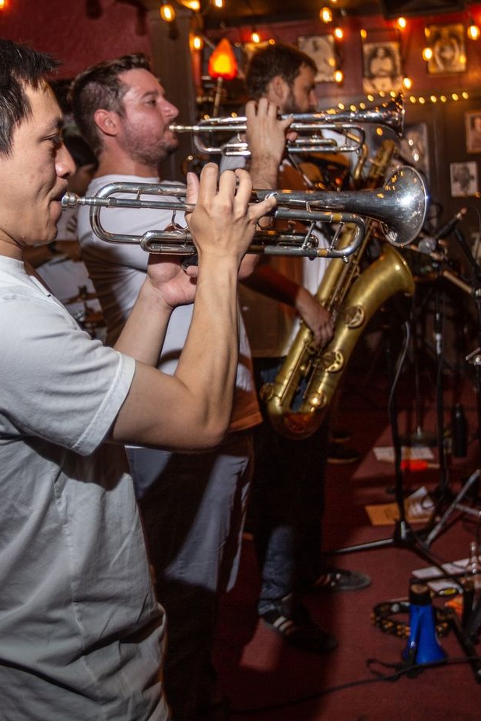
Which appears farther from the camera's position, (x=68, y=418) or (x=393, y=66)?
(x=393, y=66)

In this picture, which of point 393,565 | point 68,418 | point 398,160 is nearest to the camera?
point 68,418

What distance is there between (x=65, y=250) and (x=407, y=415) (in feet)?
12.3

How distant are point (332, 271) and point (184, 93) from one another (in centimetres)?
403

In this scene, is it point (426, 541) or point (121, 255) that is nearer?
point (121, 255)

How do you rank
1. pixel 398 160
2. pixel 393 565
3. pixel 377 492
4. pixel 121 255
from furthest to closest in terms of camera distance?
pixel 377 492 → pixel 393 565 → pixel 398 160 → pixel 121 255

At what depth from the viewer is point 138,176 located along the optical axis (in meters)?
2.51

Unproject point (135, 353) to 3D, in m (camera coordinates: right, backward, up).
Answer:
(-0.24, -1.73, 0.02)

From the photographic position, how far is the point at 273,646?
12.0 feet

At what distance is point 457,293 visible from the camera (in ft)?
25.2

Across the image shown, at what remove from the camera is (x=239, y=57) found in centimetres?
822

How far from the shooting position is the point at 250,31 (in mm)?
9298

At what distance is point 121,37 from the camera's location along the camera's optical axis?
664 centimetres

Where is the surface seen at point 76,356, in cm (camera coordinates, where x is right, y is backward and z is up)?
(-27, -121, 1)

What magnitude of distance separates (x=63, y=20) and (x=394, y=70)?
178 inches

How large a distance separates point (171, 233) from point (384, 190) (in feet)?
2.19

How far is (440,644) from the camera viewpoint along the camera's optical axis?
361 cm

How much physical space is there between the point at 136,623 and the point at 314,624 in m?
2.40

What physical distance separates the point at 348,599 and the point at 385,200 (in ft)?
8.27

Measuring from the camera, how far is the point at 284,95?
3.49 metres

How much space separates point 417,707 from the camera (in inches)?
128

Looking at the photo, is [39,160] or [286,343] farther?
[286,343]

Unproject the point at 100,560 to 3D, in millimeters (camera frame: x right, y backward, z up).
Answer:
(-251, -1379, -344)
